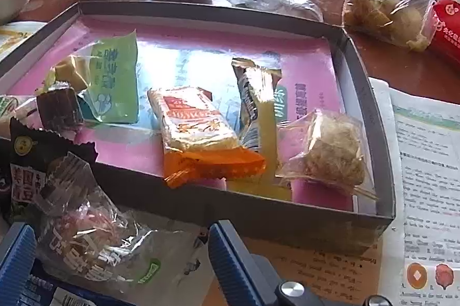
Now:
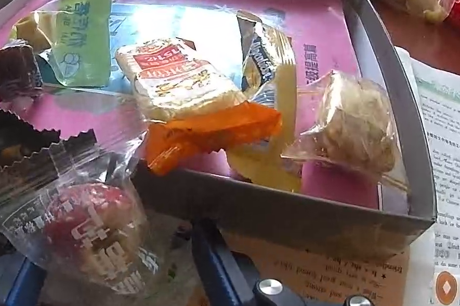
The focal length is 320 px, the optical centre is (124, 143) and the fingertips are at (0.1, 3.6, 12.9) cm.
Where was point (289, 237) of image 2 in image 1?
[284, 237]
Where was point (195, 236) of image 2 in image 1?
[213, 239]
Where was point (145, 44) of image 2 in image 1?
[172, 90]
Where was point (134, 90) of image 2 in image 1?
[160, 125]
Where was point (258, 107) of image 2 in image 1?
[248, 152]
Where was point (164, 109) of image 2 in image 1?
[182, 142]
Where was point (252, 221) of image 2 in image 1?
[255, 225]
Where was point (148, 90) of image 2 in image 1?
[171, 126]
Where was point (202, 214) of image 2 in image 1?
[217, 221]
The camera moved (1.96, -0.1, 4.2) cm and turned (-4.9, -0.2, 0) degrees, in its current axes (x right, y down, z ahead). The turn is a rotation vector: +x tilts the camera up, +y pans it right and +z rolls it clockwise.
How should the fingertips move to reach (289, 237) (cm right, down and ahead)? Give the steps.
Same point in image 1: (284, 237)
Lens distortion: too large to triangulate
Depth by eye ~ 11.2 cm
Right of the camera ~ 6.6 cm
Down from the camera ~ 3.8 cm
From the fingertips = (right, down, depth) - fingertips = (6.6, 3.8, 11.2) - (0.1, 3.6, 12.9) = (6.5, 0.2, -1.7) cm
Would the fingertips close on that exact spot? no
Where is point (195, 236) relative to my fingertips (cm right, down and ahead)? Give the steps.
Same point in image 1: (213, 239)
Lens distortion: too large to triangulate
Depth by eye ~ 11.2 cm
Right of the camera ~ 2.6 cm
Down from the camera ~ 3.4 cm
From the fingertips = (right, down, depth) - fingertips = (2.6, 3.4, 11.2) - (0.1, 3.6, 12.9) = (2.5, -0.2, -1.7) cm
Would the fingertips close on that exact spot? maybe
